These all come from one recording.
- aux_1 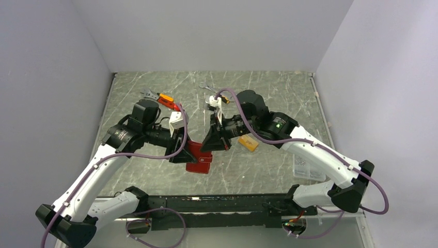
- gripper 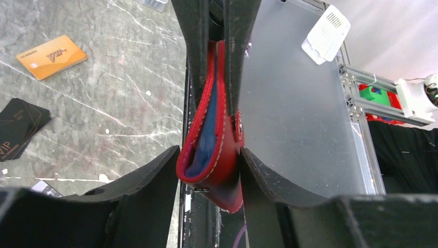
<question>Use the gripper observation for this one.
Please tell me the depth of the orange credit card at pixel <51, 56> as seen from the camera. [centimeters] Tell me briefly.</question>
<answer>38.1 cm.</answer>
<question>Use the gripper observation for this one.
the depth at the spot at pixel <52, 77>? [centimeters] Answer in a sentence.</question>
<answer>It's 37.9 cm away.</answer>
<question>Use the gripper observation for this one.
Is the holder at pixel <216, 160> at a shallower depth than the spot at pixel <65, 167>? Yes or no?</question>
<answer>Yes.</answer>
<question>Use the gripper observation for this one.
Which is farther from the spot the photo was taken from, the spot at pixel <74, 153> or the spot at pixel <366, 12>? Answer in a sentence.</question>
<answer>That's the spot at pixel <366, 12>.</answer>
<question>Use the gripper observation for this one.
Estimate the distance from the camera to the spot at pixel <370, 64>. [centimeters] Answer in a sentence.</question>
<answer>It's 151.2 cm away.</answer>
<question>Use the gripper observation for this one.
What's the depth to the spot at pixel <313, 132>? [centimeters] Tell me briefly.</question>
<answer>Maybe 59.0 cm.</answer>
